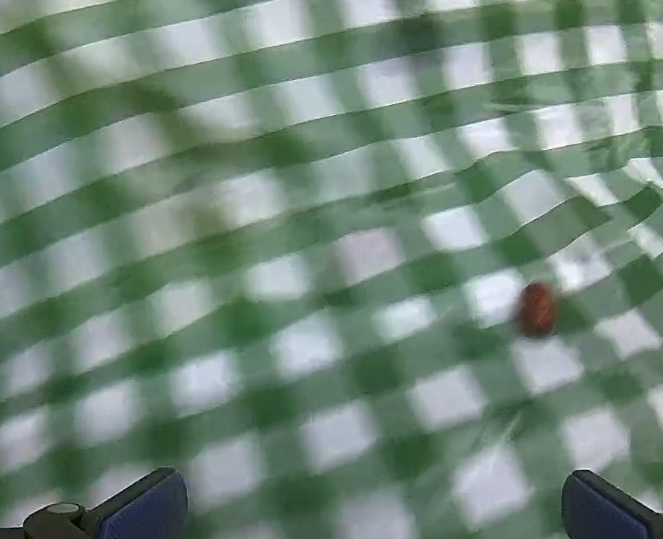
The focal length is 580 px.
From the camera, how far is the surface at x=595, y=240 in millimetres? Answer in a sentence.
In this image, the depth of the surface at x=595, y=240 is roughly 370 mm.

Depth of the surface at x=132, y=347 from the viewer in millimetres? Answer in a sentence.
From the lens, the surface at x=132, y=347 is about 356 mm away.

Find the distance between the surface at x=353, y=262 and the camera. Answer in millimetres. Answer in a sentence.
From the viewpoint of this photo, the surface at x=353, y=262 is 378 mm away.

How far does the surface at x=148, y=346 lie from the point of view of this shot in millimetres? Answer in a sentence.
The estimated depth of the surface at x=148, y=346 from the camera is 356 mm.

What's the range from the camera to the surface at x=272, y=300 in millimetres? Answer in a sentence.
Relative to the camera, the surface at x=272, y=300 sits at a depth of 367 mm.

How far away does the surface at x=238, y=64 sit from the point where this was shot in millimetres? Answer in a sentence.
The surface at x=238, y=64 lies at roughly 356 mm from the camera.

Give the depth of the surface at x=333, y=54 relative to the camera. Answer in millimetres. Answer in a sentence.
Seen from the camera, the surface at x=333, y=54 lies at a depth of 376 mm.

